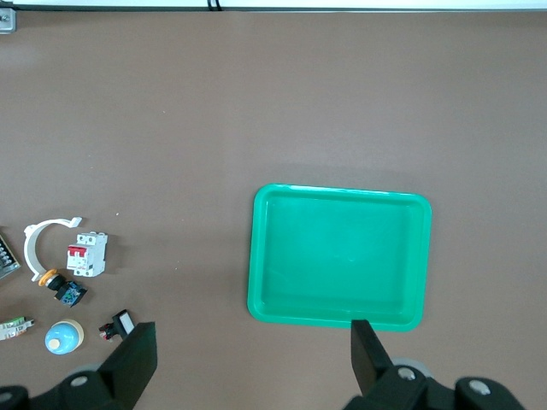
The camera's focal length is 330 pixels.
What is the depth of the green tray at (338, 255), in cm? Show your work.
Real size ~ 33.5 cm
Opposite edges: (250, 251), (427, 264)
Size in the image = sqrt((427 - 250)**2 + (264 - 251)**2) = 177 px
Distance = focal length * real size / size in the image = 330 * 33.5 / 177 = 62.5 cm
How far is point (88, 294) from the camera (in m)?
0.66
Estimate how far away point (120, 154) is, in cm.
64.7
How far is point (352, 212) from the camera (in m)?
0.64
